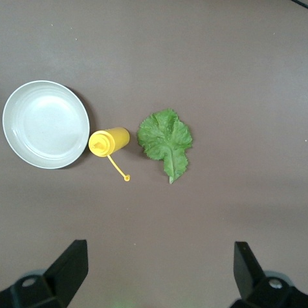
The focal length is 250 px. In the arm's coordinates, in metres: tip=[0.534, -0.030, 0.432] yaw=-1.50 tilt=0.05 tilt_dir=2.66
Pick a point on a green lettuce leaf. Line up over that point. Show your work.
Green lettuce leaf: at (166, 139)
Where the gripper would land: (177, 154)
Offset right in the picture ≈ -0.025 m
Offset up in the picture ≈ 0.035 m
Picture right, in the arm's axes = (cos(yaw), sin(yaw)) = (cos(-1.50), sin(-1.50)) = (0.071, -0.997)
Picture up, in the arm's axes = (-sin(yaw), cos(yaw)) = (0.997, 0.071)
Move = offset right · picture right + offset up · picture up = -0.025 · (0.071, -0.997) + 0.035 · (0.997, 0.071) = (0.033, 0.027) m
New position = tip + move = (0.534, -0.030) + (0.033, 0.027) = (0.567, -0.003) m
Distance to move = √(0.033² + 0.027²) = 0.043 m
Lined up to begin with (within 0.02 m)? 0.043 ≥ 0.02, so no
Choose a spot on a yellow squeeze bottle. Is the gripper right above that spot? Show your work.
Yellow squeeze bottle: at (108, 142)
Where the gripper would land: (177, 154)
Offset right in the picture ≈ -0.117 m
Offset up in the picture ≈ 0.043 m
Picture right, in the arm's axes = (cos(yaw), sin(yaw)) = (cos(-1.50), sin(-1.50)) = (0.071, -0.997)
Picture up, in the arm's axes = (-sin(yaw), cos(yaw)) = (0.997, 0.071)
Move = offset right · picture right + offset up · picture up = -0.117 · (0.071, -0.997) + 0.043 · (0.997, 0.071) = (0.035, 0.120) m
New position = tip + move = (0.534, -0.030) + (0.035, 0.120) = (0.569, 0.090) m
Distance to move = √(0.035² + 0.120²) = 0.125 m
Lined up (within 0.02 m)? 0.125 ≥ 0.02, so no
